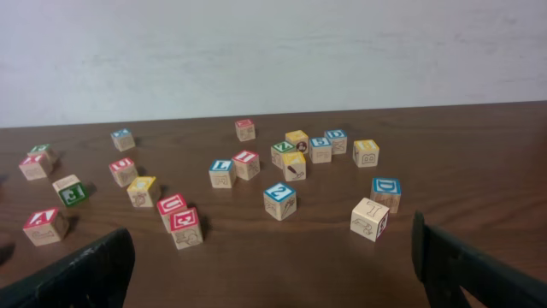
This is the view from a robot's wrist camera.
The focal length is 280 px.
Q1. What's the camera's distance to the pale yellow-faced cube at (365, 146) (cm)? Digits only.
A1. 42.2

Q2. Am I right that the pale yellow-faced cube at (365, 146) is wider than 6 centimetres? Answer yes or no.
A2. no

